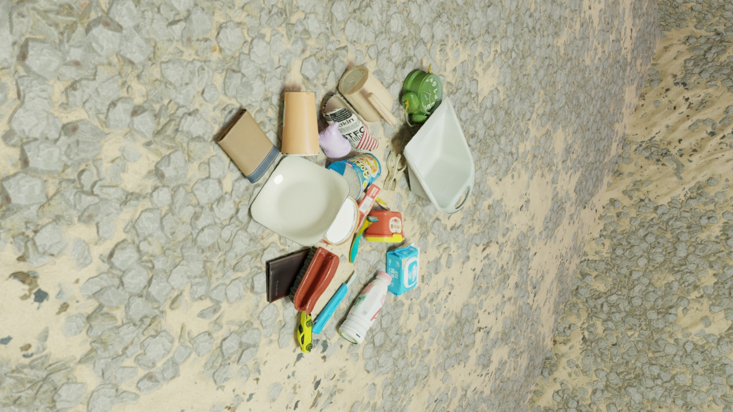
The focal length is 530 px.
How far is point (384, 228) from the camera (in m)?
1.292
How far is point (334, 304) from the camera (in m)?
1.279
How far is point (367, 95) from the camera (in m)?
1.106
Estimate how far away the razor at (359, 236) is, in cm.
129.3
